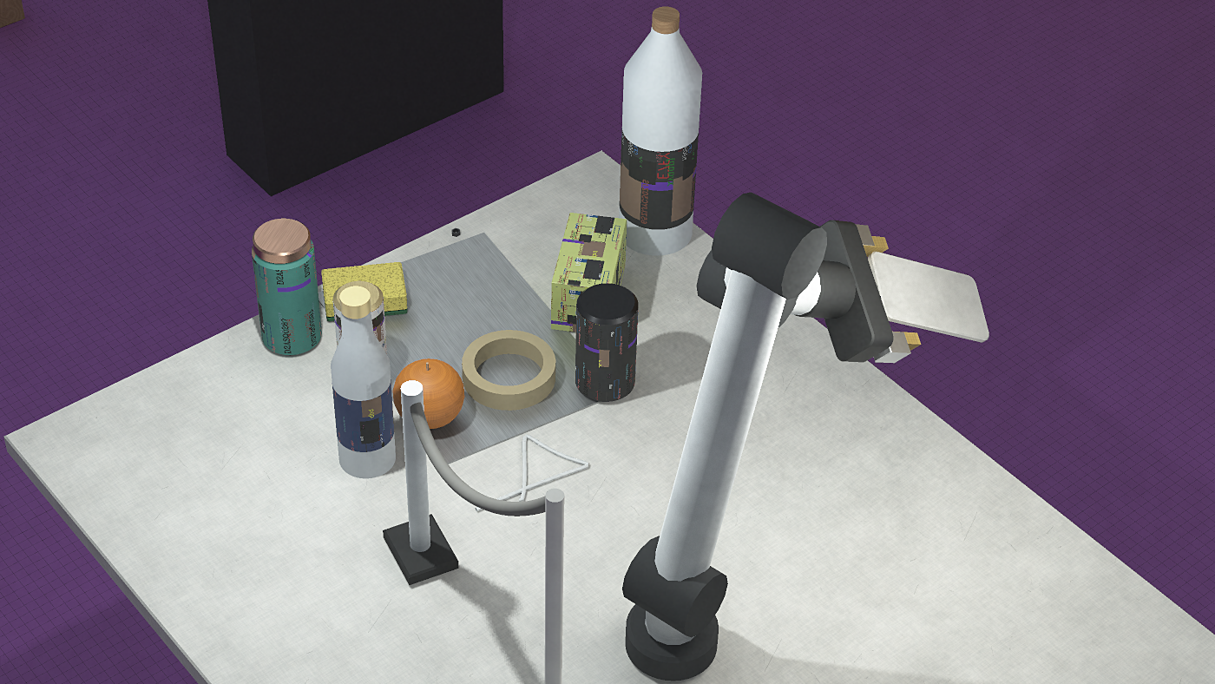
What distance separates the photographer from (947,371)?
3648 mm

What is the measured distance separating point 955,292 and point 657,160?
15.76 inches

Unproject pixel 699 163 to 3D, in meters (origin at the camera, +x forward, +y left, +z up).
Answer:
(4.045, -0.173, 0.335)

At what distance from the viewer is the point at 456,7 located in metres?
3.977

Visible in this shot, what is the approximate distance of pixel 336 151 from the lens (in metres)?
3.984

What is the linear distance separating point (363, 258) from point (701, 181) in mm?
652

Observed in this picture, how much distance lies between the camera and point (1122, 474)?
3481 millimetres

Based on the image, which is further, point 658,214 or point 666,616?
point 658,214

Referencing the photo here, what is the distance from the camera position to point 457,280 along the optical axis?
2.496m

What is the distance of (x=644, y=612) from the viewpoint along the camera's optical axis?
209.9 centimetres

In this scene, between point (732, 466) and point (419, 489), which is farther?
point (419, 489)

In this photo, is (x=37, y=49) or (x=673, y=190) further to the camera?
(x=37, y=49)

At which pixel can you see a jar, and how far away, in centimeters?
(286, 286), 232.6 centimeters

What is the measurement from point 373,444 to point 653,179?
1.553ft

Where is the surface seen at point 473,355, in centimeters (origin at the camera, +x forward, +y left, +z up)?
(237.0, 14.7, -1.5)

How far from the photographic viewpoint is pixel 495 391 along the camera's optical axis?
7.646 ft

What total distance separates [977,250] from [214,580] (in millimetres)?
2059

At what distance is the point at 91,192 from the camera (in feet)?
12.937
